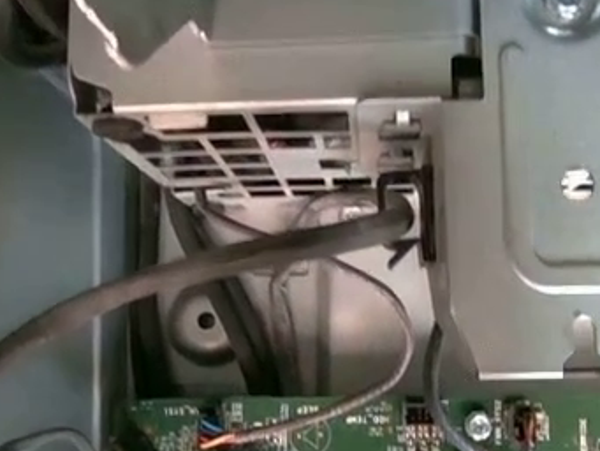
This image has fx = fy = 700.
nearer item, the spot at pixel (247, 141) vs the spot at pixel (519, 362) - The spot at pixel (519, 362)
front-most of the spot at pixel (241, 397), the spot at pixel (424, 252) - The spot at pixel (424, 252)
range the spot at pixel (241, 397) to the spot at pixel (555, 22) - 0.134m
